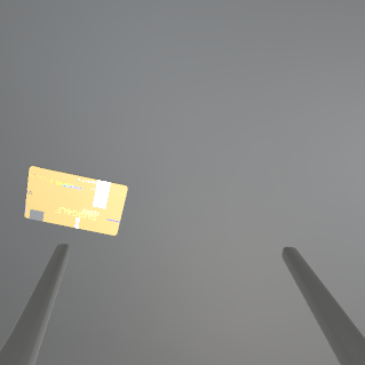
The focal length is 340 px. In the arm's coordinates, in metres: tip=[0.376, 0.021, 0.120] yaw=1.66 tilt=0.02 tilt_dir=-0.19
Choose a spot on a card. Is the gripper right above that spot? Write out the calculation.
Card: pixel (74, 200)
Spot straight below the gripper: (160, 111)
Offset right in the picture ≈ -0.074 m
Offset up in the picture ≈ -0.082 m
Picture right, in the arm's axes = (cos(yaw), sin(yaw)) = (cos(1.66), sin(1.66)) = (-0.089, 0.996)
Picture up, in the arm's axes = (-sin(yaw), cos(yaw)) = (-0.996, -0.089)
Move = offset right · picture right + offset up · picture up = -0.074 · (-0.089, 0.996) + (-0.082) · (-0.996, -0.089) = (0.088, -0.066) m
Goal = tip + move = (0.376, 0.021) + (0.088, -0.066) = (0.464, -0.045) m
Distance to move = √(0.088² + (-0.066)²) = 0.110 m
Lined up (within 0.02 m)? 0.110 ≥ 0.02, so no
